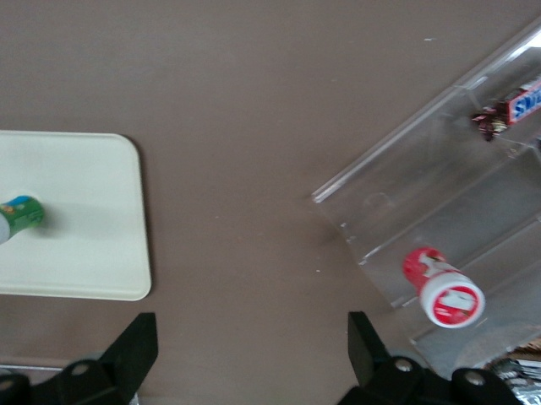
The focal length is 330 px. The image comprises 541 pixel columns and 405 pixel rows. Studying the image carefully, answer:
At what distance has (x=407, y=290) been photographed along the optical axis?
504 mm

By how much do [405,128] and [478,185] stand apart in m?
0.13

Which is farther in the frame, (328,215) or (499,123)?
(328,215)

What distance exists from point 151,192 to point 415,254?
36.9 cm

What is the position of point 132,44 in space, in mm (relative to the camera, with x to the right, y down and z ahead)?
(-185, -208, 421)

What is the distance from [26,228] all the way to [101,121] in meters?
0.20

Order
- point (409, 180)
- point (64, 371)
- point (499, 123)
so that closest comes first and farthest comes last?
point (64, 371), point (499, 123), point (409, 180)

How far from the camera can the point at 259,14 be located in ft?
1.32

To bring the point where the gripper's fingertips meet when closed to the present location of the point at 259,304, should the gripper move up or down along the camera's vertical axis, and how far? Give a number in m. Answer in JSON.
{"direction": "down", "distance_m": 0.111}

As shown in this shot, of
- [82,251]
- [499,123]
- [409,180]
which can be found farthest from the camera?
[82,251]

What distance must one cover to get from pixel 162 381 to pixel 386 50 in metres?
0.65

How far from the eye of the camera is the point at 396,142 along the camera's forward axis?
1.444 ft

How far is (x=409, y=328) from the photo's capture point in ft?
1.64

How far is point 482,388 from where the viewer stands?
0.09 meters

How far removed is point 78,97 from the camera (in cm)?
44.4

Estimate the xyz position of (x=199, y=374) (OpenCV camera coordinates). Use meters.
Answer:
(-0.134, 0.306, 0.576)

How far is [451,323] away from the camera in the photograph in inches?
12.70

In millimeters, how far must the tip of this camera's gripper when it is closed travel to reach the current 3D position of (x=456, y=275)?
251

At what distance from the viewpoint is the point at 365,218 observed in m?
0.47

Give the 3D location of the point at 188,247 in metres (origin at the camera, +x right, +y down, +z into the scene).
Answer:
(-0.132, 0.069, 0.503)

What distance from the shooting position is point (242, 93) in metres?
0.43

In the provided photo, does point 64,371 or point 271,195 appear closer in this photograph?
point 64,371

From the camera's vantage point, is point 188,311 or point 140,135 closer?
point 140,135

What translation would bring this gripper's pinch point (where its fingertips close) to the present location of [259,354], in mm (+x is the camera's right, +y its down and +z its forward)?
(-17, 208, 401)

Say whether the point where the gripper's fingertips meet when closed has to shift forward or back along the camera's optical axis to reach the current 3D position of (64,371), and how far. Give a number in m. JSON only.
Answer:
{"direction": "back", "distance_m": 0.060}

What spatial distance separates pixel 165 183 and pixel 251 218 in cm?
13.5

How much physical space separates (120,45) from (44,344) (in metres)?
0.53
